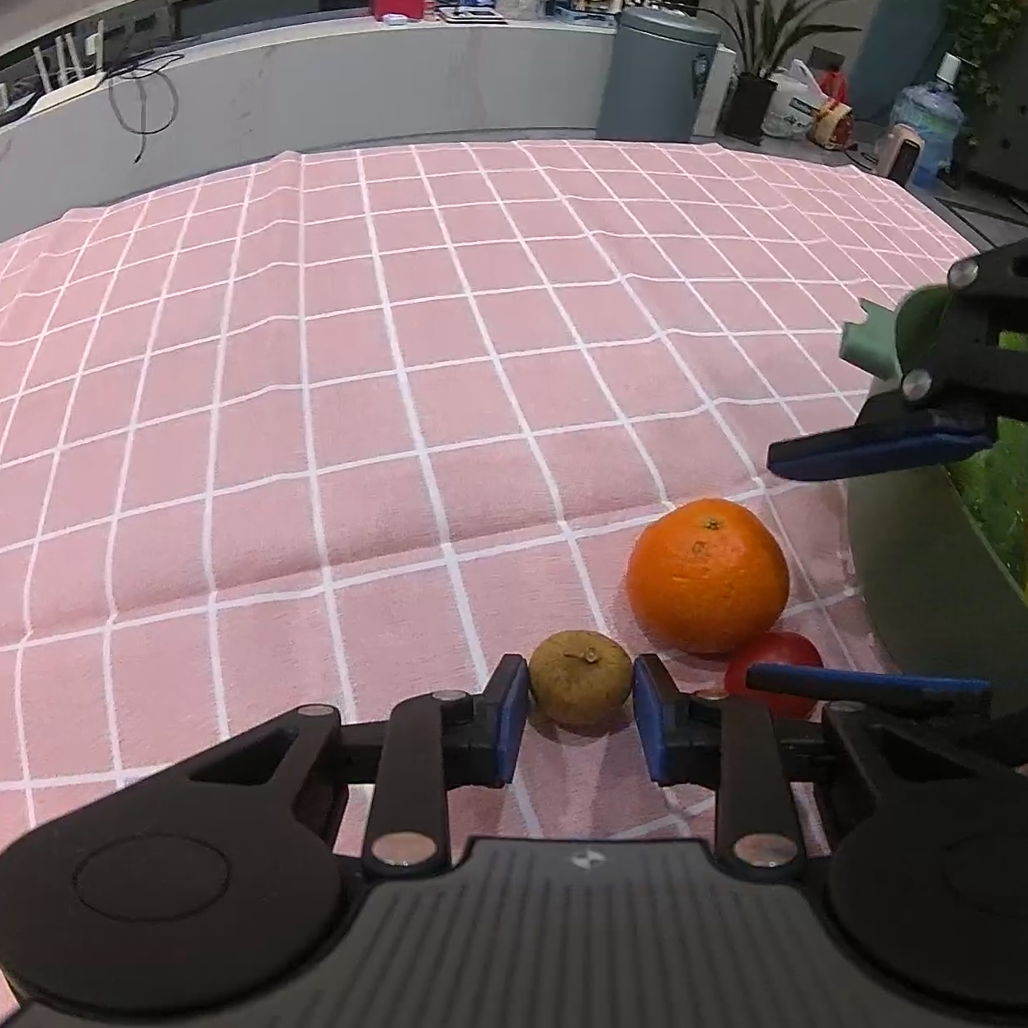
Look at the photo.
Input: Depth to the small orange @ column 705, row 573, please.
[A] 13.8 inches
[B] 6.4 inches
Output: [B] 6.4 inches
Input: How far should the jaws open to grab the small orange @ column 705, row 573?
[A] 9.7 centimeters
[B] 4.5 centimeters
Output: [B] 4.5 centimeters
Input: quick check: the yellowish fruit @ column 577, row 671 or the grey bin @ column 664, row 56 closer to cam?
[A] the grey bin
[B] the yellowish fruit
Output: [B] the yellowish fruit
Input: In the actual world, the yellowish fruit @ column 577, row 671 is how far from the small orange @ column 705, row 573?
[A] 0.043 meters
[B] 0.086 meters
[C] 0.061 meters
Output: [A] 0.043 meters
